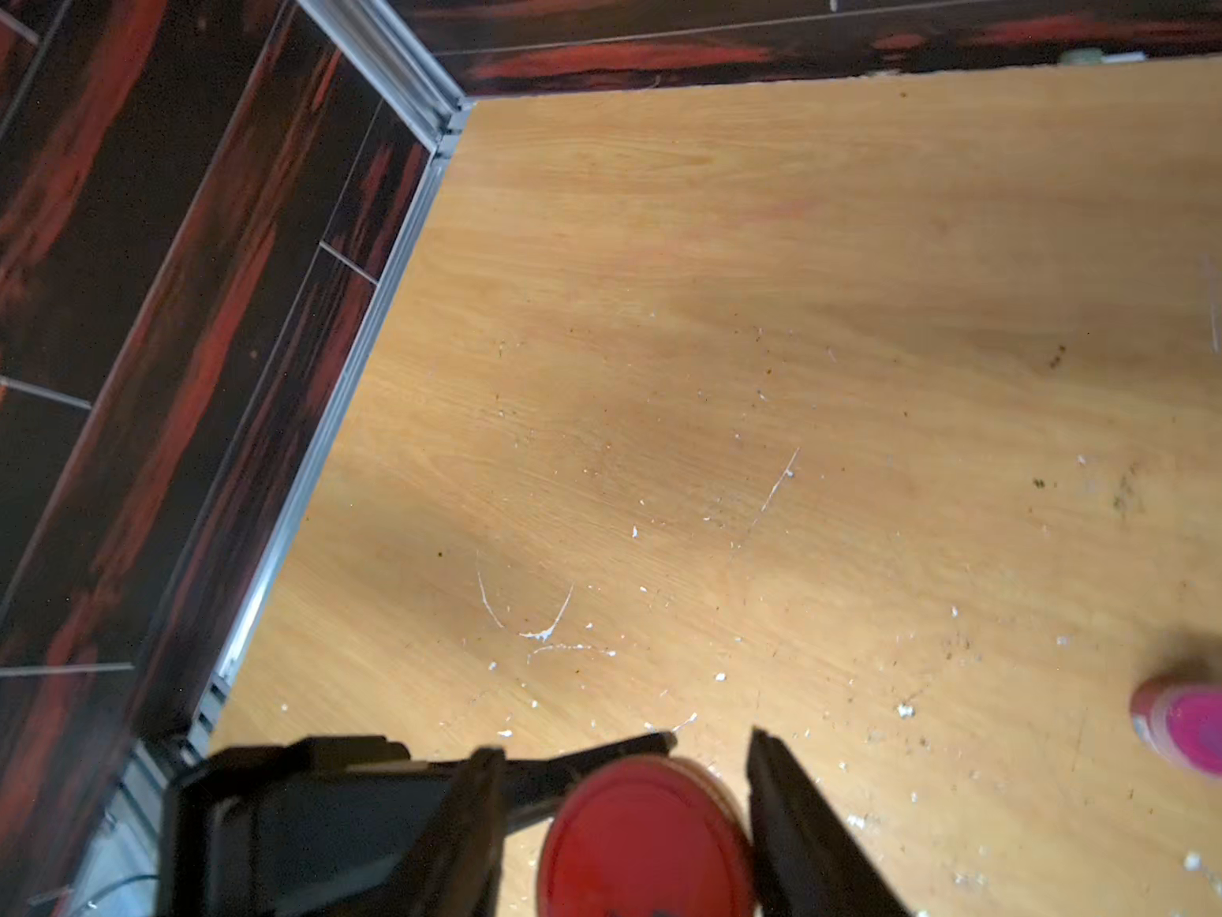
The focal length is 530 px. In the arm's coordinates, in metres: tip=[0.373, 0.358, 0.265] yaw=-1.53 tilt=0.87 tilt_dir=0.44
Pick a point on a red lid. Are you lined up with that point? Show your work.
Red lid: pixel (644, 854)
Going straight down, the gripper lands at: (615, 770)
Gap right in the image ~ 0.012 m
Gap up in the image ~ -0.006 m
Image right, in the arm's axes = (cos(yaw), sin(yaw)) = (cos(-1.53), sin(-1.53)) = (0.041, -0.999)
Image up, in the arm's axes = (-sin(yaw), cos(yaw)) = (0.999, 0.041)
Move = gap right * image right + gap up * image up = 0.012 * (0.041, -0.999) + (-0.006) * (0.999, 0.041) = (-0.006, -0.012) m
Target = tip + move = (0.373, 0.358) + (-0.006, -0.012) = (0.367, 0.346) m
Distance to move = sqrt((-0.006)**2 + (-0.012)**2) = 0.013 m
Lined up (within 0.02 m)? 0.013 < 0.02, so yes
